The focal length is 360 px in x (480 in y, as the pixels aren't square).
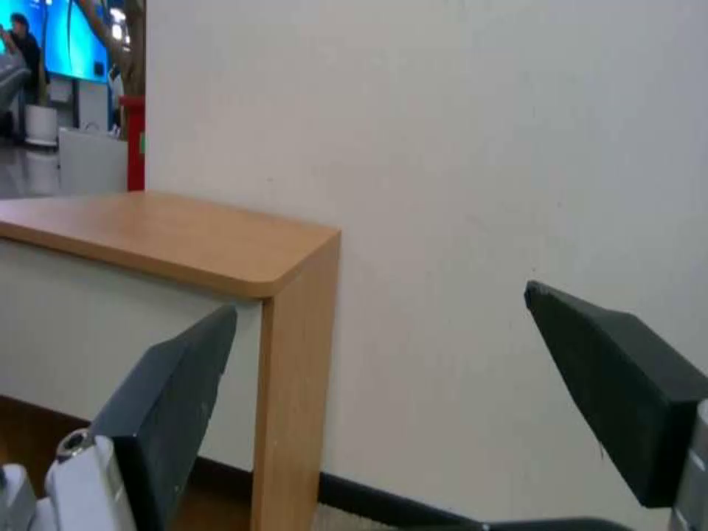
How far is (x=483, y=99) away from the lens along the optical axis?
0.540 meters

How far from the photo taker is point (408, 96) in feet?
1.839

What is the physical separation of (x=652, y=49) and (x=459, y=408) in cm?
48.6

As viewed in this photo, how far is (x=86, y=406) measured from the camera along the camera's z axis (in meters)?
0.392

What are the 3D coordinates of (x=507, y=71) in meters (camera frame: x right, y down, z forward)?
(0.227, -0.216, 0.528)

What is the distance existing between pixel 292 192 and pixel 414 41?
10.45 inches

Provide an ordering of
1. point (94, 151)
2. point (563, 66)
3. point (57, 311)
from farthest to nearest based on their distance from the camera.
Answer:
point (94, 151)
point (563, 66)
point (57, 311)

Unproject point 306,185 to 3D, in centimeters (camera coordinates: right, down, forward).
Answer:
(-8.1, -10.3, 61.4)

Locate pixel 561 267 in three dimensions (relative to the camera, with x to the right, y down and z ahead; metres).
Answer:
(0.322, 0.002, 0.554)

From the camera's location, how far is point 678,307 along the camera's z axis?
530 millimetres

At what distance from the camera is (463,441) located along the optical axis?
24.81 inches

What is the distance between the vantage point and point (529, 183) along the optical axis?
545mm

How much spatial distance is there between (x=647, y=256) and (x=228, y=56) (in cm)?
70.0

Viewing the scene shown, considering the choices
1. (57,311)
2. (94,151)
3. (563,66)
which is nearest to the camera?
(57,311)

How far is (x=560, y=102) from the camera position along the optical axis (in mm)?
521

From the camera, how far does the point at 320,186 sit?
2.000 ft

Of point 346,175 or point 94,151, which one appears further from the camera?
point 94,151

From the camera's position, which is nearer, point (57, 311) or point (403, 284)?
point (57, 311)

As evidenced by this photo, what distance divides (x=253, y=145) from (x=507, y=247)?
0.440m

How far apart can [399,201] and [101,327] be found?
1.376 ft

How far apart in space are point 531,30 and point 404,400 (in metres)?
0.482

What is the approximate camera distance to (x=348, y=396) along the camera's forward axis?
661mm
